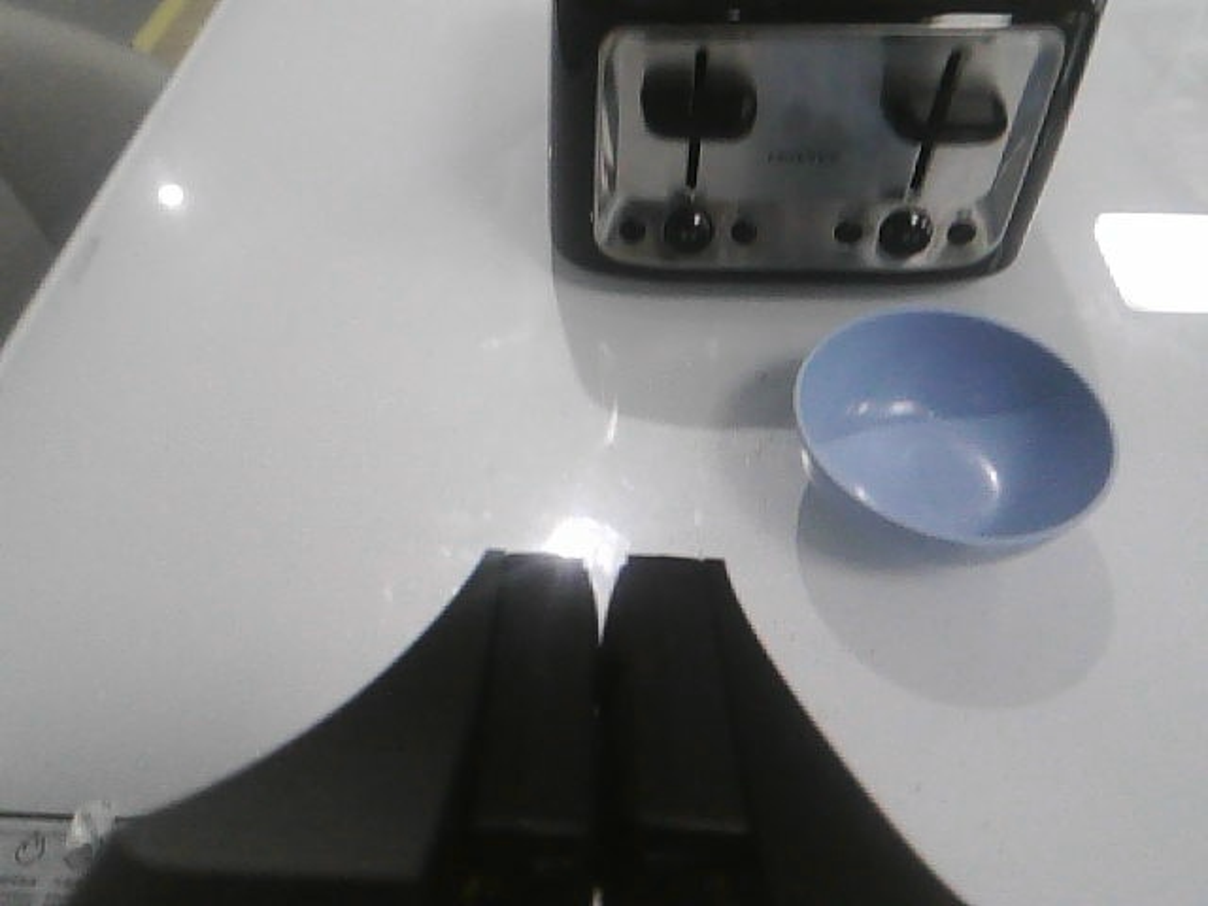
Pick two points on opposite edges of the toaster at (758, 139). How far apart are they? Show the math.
Physical size ≈ 24.9 cm
Opposite edges: (552, 139), (1059, 139)
Size in the image = 1059 - 552 = 507 px
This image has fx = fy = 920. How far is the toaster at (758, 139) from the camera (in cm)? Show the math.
Depth = focal length · physical size / size in the image = 920 · 24.9 / 507 = 45.2 cm
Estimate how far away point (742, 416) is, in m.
0.48
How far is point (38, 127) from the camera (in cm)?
65.1
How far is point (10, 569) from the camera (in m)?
0.43
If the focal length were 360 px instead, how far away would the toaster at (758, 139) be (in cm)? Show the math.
Depth = focal length · physical size / size in the image = 360 · 24.9 / 507 = 17.7 cm
